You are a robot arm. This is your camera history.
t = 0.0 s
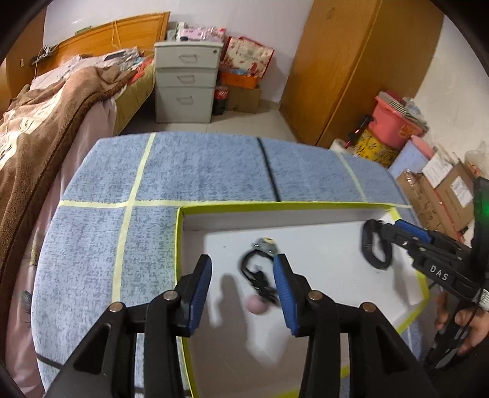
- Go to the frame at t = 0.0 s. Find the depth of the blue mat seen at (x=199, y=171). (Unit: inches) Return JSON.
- {"estimate_in": 8.2}
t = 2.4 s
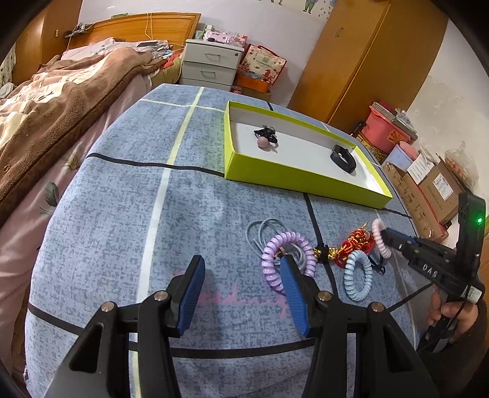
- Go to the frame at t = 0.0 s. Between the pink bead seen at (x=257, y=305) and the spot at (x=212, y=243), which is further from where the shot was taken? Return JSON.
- {"estimate": "spot at (x=212, y=243)"}
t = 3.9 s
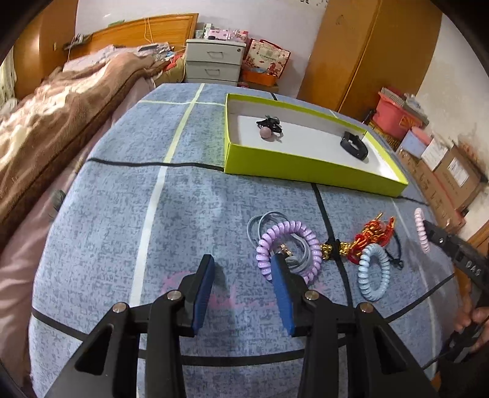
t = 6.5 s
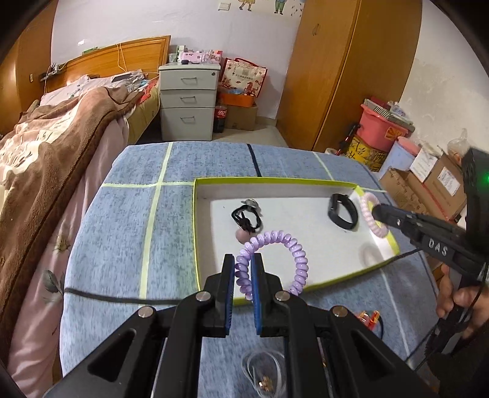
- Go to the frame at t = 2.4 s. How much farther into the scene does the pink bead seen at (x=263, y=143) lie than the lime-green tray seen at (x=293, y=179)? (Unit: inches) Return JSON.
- {"estimate_in": 1.8}
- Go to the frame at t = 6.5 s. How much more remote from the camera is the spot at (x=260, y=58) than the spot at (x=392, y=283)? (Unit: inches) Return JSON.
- {"estimate_in": 40.4}
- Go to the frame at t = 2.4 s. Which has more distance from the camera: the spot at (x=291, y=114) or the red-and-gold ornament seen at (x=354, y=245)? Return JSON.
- {"estimate": "spot at (x=291, y=114)"}
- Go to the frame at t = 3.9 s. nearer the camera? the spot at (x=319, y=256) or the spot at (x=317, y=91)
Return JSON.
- {"estimate": "spot at (x=319, y=256)"}
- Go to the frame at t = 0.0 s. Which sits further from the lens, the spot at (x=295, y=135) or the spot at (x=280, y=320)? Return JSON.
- {"estimate": "spot at (x=295, y=135)"}
